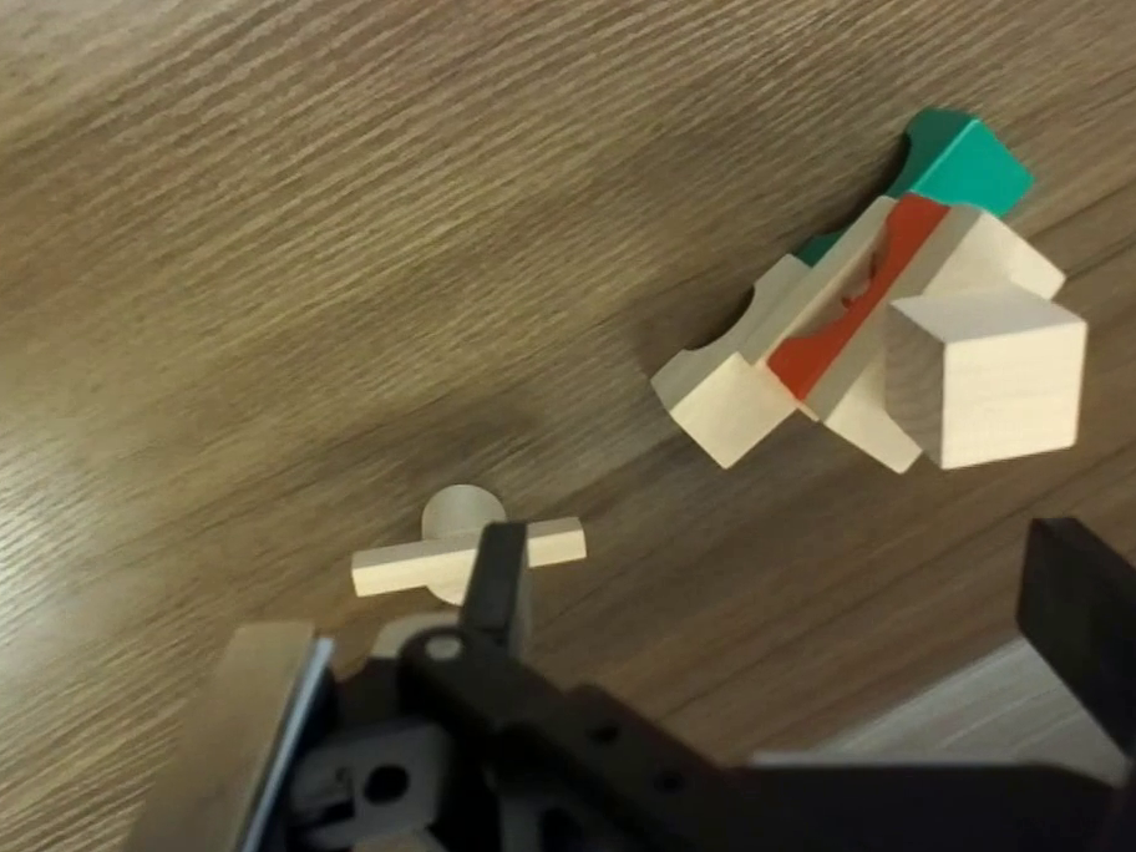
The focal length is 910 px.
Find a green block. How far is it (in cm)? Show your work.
Location: (964, 170)
Opposite edges: (909, 151), (1027, 171)
Span in the image = sqrt((1027 - 909)**2 + (171 - 151)**2) = 120 px
Actual span ~ 3.4 cm
Distance from the camera = focal length * actual span / span in the image = 910 * 3.4 / 120 = 25.8 cm
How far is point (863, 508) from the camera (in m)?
0.348
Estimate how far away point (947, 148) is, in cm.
26.4
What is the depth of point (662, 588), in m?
0.346
